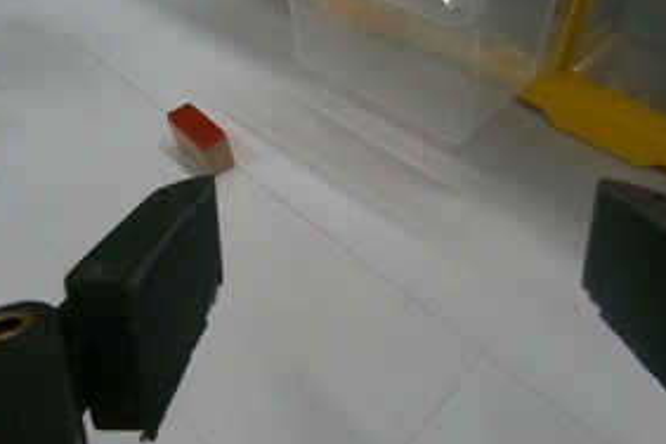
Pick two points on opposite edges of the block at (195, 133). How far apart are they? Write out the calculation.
Physical size ≈ 4.0 cm
Edges: (174, 112), (227, 166)
Size in the image = √((227 − 174)² + (166 − 112)²) = 76 px
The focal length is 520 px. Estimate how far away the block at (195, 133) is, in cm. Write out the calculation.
Distance = focal length × physical size / size in the image = 520 × 4.0 / 76 = 27.4 cm
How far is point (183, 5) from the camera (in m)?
0.400
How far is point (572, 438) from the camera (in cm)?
17.4
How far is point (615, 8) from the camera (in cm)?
23.8
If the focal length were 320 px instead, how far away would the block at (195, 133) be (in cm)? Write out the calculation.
Distance = focal length × physical size / size in the image = 320 × 4.0 / 76 = 16.8 cm
